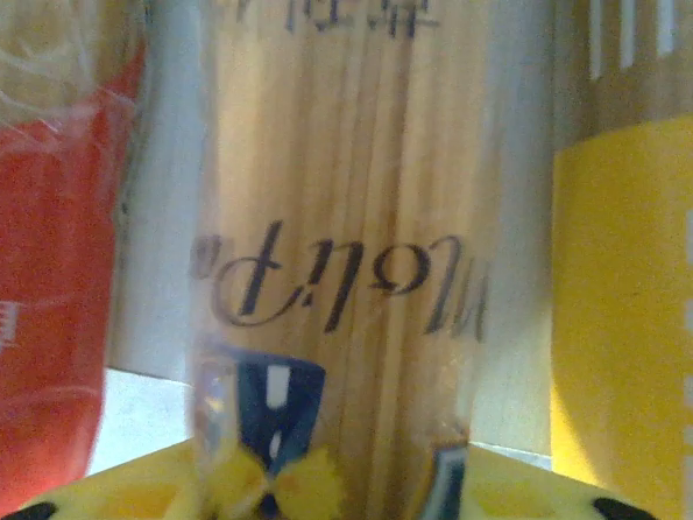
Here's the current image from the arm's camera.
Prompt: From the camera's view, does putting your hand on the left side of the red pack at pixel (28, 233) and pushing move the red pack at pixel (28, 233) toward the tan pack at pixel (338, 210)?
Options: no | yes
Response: yes

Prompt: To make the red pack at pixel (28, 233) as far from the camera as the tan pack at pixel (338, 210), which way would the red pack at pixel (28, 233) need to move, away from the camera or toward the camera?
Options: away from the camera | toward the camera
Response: toward the camera

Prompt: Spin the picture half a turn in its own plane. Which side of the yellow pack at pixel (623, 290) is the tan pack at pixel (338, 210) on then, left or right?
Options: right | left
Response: right

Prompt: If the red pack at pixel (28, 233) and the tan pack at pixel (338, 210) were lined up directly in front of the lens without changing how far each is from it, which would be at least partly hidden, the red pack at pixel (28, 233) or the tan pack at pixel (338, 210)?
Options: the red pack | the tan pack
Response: the red pack

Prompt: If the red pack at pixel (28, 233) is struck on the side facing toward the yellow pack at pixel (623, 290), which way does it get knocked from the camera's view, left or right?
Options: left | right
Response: left

